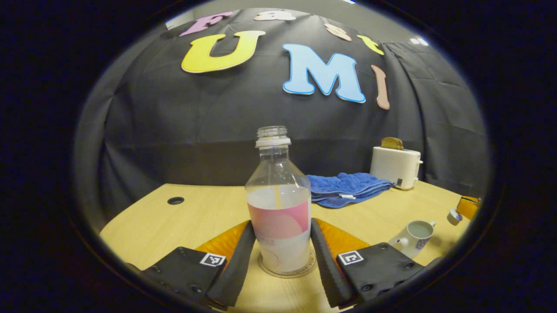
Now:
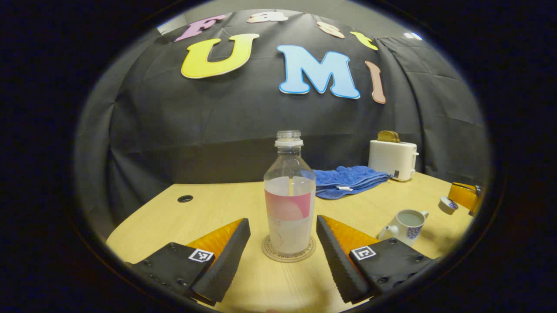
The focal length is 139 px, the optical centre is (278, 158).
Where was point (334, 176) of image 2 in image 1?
[337, 183]
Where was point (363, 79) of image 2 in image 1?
[369, 83]
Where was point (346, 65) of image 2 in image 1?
[353, 67]
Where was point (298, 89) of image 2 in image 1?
[303, 90]
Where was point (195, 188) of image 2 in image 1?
[186, 189]
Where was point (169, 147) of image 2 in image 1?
[162, 144]
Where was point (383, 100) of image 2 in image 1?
[387, 106]
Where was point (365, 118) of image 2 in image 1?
[368, 123]
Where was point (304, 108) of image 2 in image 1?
[308, 109]
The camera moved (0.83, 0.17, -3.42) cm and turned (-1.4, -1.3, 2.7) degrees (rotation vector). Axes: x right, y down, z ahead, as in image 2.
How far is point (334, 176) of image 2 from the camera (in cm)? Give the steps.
In image 1: (337, 183)
Lens distortion: small
With the camera's turn undone = (337, 183) rotated by (1.4, 1.3, -2.7) degrees = (342, 177)
Parallax in x = 342 - 334 = 8 px, too small to triangulate
Estimated depth ~ 49.1 cm
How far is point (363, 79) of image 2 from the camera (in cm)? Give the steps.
In image 1: (369, 83)
Lens distortion: too large to triangulate
Estimated depth ~ 52.2 cm
